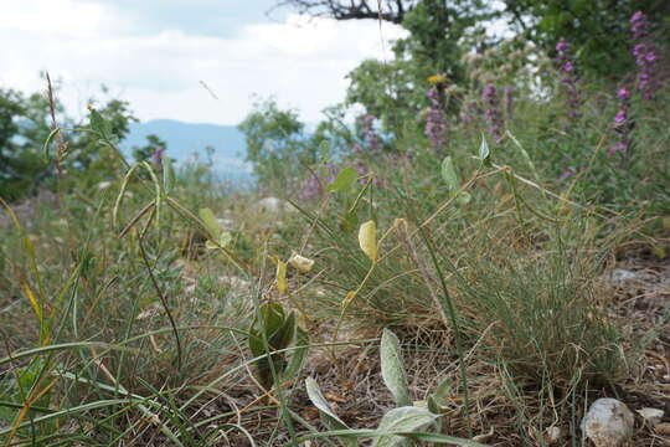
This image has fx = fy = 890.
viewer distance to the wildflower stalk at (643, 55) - 1.6 meters.
